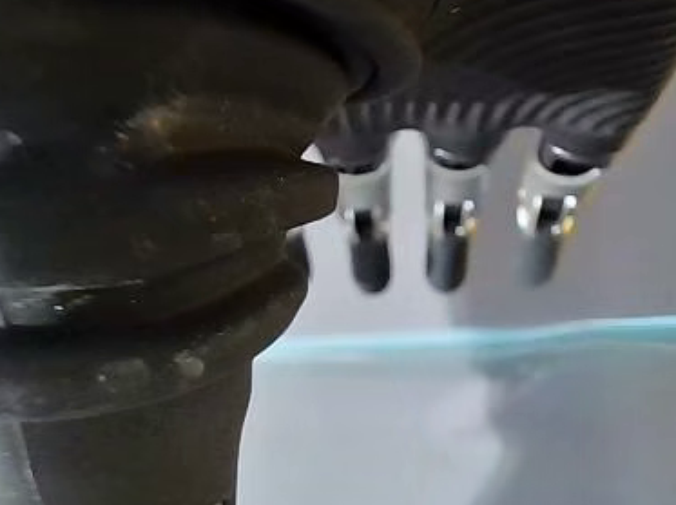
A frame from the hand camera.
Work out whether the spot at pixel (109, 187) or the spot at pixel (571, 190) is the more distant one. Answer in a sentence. Of the pair the spot at pixel (109, 187) and the spot at pixel (571, 190), the one farther out is the spot at pixel (571, 190).
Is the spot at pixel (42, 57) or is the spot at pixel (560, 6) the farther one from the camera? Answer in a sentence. Measured from the camera, the farther of the spot at pixel (42, 57) and the spot at pixel (560, 6) is the spot at pixel (560, 6).
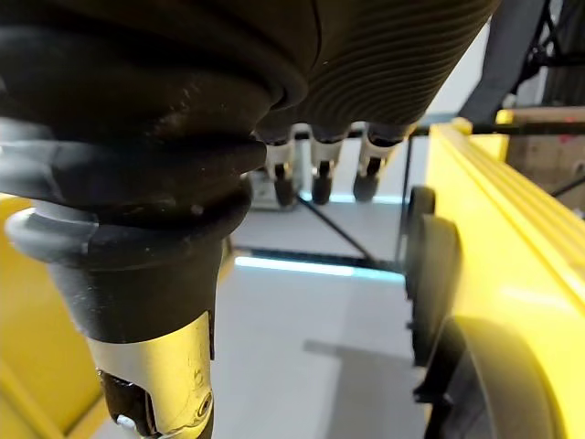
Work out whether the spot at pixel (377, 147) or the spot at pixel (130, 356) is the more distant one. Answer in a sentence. Of the pair the spot at pixel (377, 147) and the spot at pixel (130, 356), the one farther out is the spot at pixel (377, 147).
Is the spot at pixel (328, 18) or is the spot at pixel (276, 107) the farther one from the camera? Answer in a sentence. Measured from the camera, the farther of the spot at pixel (328, 18) and the spot at pixel (276, 107) is the spot at pixel (276, 107).
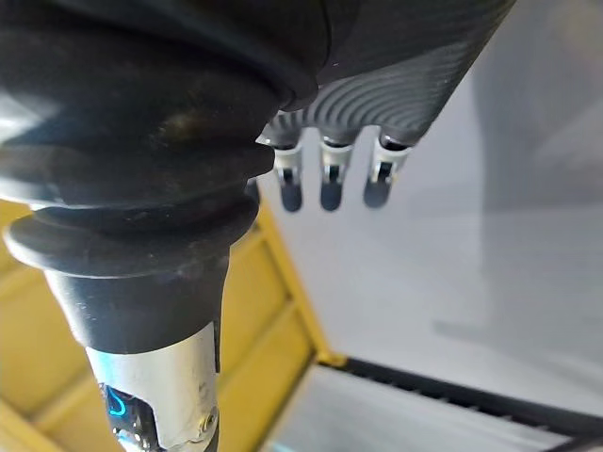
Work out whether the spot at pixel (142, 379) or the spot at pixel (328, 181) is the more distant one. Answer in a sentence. Of the pair the spot at pixel (142, 379) and the spot at pixel (328, 181), the one farther out is the spot at pixel (328, 181).
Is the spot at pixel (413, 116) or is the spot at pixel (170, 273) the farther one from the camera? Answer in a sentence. Measured from the camera, the farther of the spot at pixel (413, 116) and the spot at pixel (170, 273) is the spot at pixel (413, 116).
